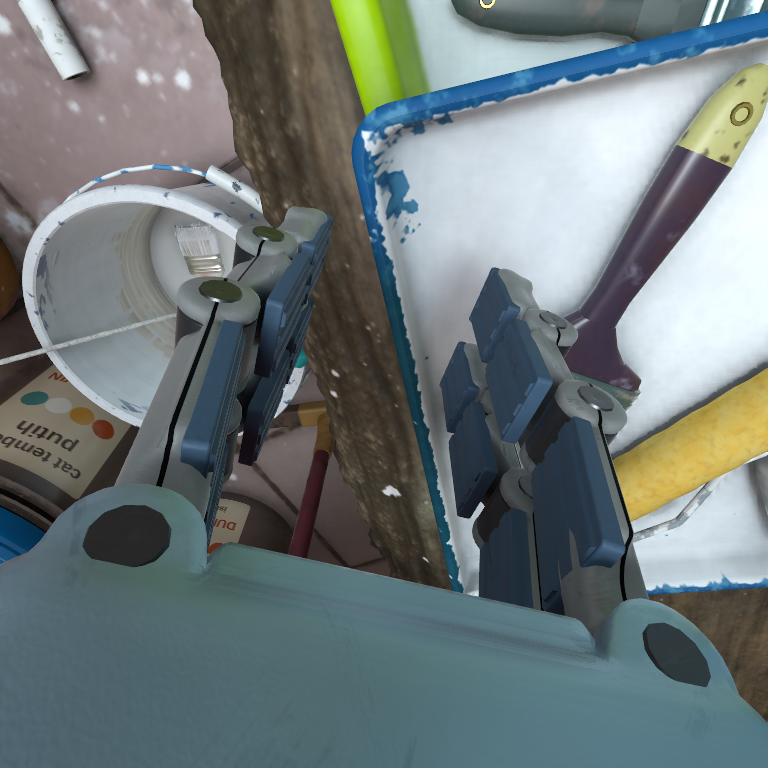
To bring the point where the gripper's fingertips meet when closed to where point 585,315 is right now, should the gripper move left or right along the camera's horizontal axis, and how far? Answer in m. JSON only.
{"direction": "right", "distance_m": 0.104}

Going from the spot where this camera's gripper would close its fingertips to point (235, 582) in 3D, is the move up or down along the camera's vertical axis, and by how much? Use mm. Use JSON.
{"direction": "down", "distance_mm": 34}

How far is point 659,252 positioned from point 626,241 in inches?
0.63

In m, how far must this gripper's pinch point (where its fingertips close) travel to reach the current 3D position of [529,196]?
0.14

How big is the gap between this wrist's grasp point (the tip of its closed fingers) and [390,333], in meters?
0.24

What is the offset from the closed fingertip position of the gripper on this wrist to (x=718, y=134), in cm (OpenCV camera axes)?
(13.9, -9.1, 6.0)

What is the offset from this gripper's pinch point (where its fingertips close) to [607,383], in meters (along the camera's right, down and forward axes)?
(0.124, 0.014, 0.130)

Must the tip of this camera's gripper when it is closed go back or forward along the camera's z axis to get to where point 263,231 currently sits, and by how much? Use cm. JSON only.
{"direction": "back", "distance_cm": 2.8}

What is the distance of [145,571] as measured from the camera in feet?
0.15

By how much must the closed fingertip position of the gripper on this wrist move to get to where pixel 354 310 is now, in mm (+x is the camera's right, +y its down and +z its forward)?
(-25, -43, 236)

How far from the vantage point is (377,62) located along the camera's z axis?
21.7 centimetres

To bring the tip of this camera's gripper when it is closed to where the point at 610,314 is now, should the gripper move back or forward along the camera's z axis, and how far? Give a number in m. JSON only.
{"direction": "forward", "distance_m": 0.108}

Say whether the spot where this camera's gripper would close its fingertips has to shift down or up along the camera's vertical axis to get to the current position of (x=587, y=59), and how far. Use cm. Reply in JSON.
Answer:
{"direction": "up", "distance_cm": 10.9}

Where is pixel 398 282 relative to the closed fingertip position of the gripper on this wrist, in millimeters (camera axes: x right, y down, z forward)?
(5, -36, 96)

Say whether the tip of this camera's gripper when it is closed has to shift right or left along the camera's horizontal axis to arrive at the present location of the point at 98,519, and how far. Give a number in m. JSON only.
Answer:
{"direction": "left", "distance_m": 0.030}

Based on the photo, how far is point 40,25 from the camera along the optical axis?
0.54m

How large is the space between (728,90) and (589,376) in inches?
5.51

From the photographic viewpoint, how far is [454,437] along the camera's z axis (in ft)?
0.49

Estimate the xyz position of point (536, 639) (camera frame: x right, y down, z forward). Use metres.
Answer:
(0.017, 0.029, 0.056)
